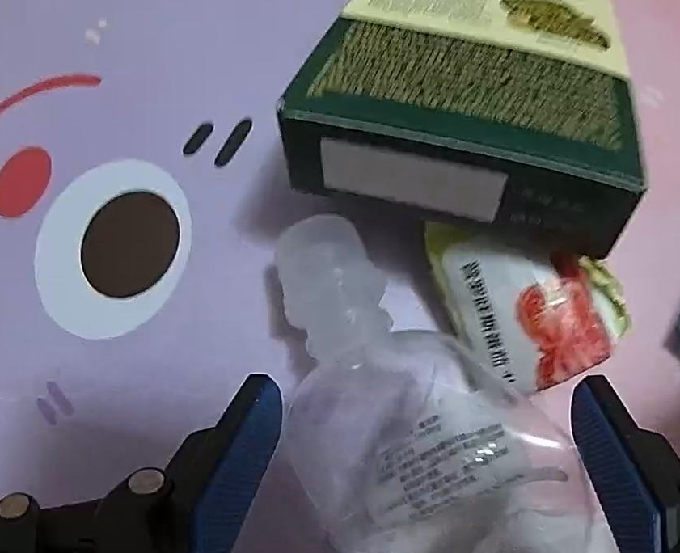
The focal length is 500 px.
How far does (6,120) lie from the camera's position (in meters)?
0.182

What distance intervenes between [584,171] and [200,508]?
0.100 metres

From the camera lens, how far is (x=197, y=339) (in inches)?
5.94

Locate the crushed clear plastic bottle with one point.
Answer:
(413,428)

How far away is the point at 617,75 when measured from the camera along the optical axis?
115 mm

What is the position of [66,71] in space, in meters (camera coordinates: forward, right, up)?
(0.188, -0.128, 0.089)

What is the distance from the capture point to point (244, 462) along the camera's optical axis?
9.3cm

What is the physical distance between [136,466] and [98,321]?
4.9 centimetres

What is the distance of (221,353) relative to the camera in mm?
149

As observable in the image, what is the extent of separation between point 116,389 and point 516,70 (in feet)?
0.494

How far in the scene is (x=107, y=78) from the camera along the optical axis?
0.185 m

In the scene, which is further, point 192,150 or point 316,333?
point 192,150

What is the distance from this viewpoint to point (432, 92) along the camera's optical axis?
0.110 m

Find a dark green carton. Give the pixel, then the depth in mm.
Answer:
(471, 113), 106 mm

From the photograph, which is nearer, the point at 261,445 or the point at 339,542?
the point at 261,445

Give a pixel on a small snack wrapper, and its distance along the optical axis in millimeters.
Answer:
(530, 311), 126 millimeters

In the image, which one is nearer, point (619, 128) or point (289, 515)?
point (619, 128)

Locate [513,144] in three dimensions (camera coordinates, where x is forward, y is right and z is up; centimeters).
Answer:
(10.1, 3.7, 2.9)

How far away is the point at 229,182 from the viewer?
167 millimetres

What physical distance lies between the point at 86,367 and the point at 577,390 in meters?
0.146
